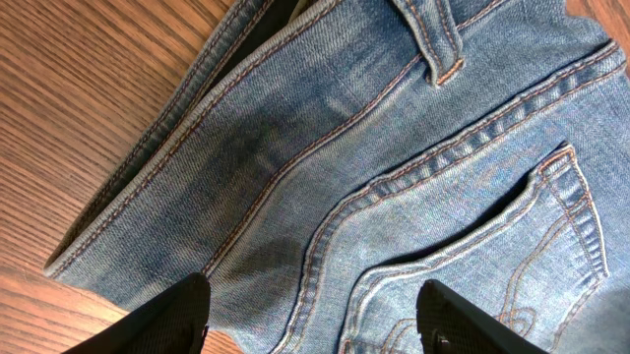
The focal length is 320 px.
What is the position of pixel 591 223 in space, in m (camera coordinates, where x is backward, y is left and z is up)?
(-0.146, -0.127, -0.021)

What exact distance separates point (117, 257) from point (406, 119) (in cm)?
10.7

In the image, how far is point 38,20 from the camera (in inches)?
4.45

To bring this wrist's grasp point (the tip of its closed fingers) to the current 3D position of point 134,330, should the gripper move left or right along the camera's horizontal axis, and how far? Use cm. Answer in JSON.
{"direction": "left", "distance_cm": 3.3}

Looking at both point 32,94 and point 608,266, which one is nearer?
point 32,94

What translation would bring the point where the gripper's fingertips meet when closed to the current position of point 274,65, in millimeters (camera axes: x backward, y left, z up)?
(-3, 12, 68)

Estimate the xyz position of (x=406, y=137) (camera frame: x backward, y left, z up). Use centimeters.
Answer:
(-11.8, -3.3, 1.5)

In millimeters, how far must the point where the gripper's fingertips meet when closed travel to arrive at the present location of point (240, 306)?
38

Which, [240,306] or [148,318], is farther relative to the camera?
[240,306]

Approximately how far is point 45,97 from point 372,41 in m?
0.125

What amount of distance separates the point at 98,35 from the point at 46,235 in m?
0.094

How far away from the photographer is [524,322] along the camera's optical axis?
17.3 cm

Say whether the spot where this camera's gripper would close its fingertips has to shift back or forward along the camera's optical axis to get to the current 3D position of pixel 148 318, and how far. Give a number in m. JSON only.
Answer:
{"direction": "back", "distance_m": 0.030}

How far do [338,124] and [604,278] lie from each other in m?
0.182

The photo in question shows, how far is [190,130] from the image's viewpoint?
0.098m

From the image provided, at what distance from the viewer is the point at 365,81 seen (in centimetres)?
10.6

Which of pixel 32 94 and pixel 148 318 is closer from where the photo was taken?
pixel 148 318

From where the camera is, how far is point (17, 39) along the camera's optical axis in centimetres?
11.4

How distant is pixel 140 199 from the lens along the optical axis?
9.8 cm

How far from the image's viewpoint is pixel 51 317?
163 millimetres

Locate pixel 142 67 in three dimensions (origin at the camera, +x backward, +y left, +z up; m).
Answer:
(-0.123, 0.067, 0.043)

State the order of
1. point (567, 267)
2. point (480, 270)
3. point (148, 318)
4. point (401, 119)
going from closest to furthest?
point (148, 318)
point (401, 119)
point (480, 270)
point (567, 267)

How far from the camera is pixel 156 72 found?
12.4 cm

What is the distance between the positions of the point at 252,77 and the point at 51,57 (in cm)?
8.3

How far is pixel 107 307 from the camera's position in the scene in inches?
6.47

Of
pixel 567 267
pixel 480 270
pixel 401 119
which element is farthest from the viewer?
pixel 567 267

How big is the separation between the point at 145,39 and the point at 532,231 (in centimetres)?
17.8
